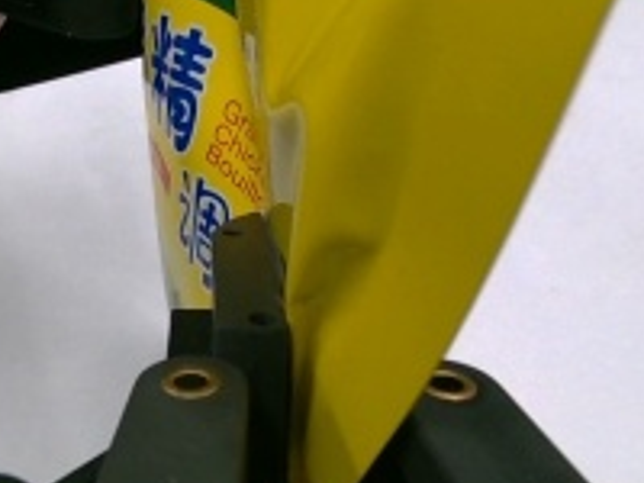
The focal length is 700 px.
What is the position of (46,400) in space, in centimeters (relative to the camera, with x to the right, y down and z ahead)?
(-9.4, 5.5, 22.6)

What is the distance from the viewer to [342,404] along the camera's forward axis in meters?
0.074

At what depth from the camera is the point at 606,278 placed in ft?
0.930

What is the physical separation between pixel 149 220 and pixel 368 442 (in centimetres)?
24.5

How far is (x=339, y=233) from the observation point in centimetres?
7.0

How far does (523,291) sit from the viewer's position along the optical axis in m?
0.276

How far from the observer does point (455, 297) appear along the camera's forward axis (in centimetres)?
6.2

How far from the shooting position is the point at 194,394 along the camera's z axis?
0.227 feet

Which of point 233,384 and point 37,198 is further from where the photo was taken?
point 37,198

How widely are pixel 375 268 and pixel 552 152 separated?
30.1cm

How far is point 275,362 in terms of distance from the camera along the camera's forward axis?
77 millimetres

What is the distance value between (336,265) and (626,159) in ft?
1.014

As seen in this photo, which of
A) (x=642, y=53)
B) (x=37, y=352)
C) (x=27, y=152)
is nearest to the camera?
(x=37, y=352)

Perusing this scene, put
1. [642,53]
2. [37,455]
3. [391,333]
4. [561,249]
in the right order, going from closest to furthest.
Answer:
[391,333] < [37,455] < [561,249] < [642,53]

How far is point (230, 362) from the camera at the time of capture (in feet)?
0.254

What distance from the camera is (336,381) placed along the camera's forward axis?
74 mm

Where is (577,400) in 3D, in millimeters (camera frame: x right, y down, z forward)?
(81, 52, 239)

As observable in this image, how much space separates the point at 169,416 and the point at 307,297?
20mm

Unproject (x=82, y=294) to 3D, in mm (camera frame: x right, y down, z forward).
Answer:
(-95, 21, 265)

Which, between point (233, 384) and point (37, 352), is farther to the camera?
point (37, 352)

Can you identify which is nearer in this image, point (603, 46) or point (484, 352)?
point (484, 352)

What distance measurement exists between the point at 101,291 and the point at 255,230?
0.183m

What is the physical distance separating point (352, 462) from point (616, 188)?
28.6 centimetres
